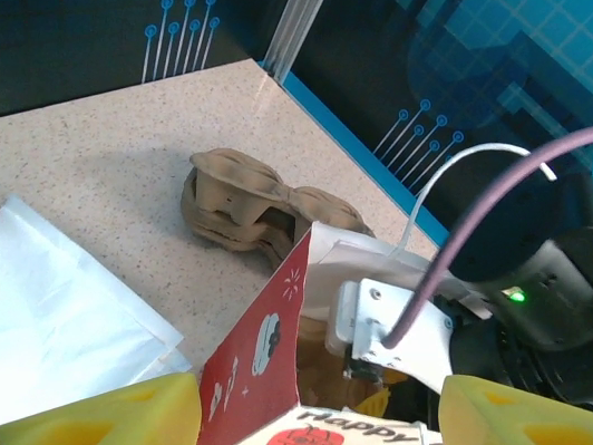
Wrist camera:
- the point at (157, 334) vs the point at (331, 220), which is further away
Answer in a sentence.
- The more distant is the point at (331, 220).
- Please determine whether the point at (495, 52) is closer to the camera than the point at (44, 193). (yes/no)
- no
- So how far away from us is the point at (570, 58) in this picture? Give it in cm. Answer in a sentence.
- The point at (570, 58) sits about 54.3 centimeters away.
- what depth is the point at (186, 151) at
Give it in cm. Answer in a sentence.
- It's about 60.9 centimeters away.
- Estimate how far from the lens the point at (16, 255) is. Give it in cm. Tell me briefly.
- 38.8 centimeters from the camera.
